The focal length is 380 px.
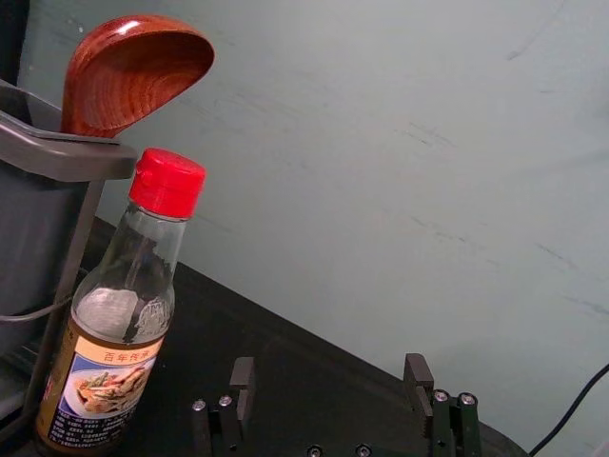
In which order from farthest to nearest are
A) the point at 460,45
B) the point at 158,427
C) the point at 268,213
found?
the point at 268,213
the point at 460,45
the point at 158,427

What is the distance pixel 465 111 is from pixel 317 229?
325 millimetres

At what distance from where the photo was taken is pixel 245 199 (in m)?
0.727

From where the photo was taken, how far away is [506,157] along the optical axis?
61.6 centimetres

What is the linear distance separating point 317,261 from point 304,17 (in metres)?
0.434

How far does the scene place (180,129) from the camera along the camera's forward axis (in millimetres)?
722

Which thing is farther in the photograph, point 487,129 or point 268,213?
point 268,213

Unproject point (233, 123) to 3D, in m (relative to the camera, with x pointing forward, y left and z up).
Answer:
(0.700, 0.131, 0.199)

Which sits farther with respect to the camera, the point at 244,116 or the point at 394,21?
the point at 244,116

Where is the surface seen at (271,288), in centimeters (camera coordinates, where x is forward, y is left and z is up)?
(75.9, 6.5, -11.8)

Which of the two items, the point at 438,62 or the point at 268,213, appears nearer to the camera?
the point at 438,62

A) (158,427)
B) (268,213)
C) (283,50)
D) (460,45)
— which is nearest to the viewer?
(158,427)

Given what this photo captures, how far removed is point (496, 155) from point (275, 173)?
383 millimetres

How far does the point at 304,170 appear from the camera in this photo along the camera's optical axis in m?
0.693

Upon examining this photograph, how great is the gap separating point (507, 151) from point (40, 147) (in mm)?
648

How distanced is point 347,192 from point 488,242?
26.0cm

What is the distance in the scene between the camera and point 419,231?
67.3cm

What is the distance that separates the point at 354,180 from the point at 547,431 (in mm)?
597

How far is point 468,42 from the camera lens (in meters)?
0.592

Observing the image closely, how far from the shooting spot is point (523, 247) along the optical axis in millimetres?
639

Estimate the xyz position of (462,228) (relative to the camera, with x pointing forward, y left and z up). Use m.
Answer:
(0.655, -0.279, 0.003)

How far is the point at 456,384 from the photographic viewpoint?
0.720m

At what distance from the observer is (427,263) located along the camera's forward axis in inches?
26.81
